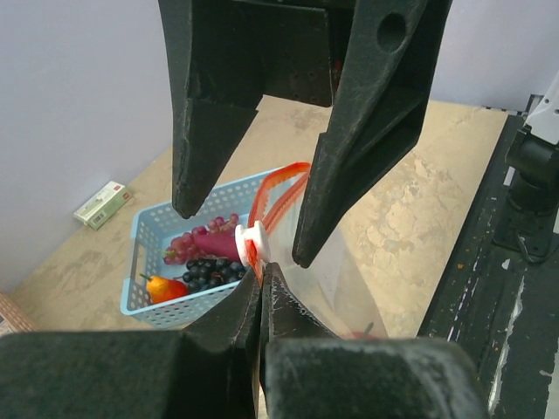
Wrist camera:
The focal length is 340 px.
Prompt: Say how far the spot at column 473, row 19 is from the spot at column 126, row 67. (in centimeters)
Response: 71.7 centimeters

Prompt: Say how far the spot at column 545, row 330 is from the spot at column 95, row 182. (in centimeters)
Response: 84.7 centimeters

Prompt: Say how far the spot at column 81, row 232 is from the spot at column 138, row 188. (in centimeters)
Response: 15.3 centimeters

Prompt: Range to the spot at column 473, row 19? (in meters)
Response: 0.643 meters

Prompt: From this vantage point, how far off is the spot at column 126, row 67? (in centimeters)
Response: 73.7 centimeters

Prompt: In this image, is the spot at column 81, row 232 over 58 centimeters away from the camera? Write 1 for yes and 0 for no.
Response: 1

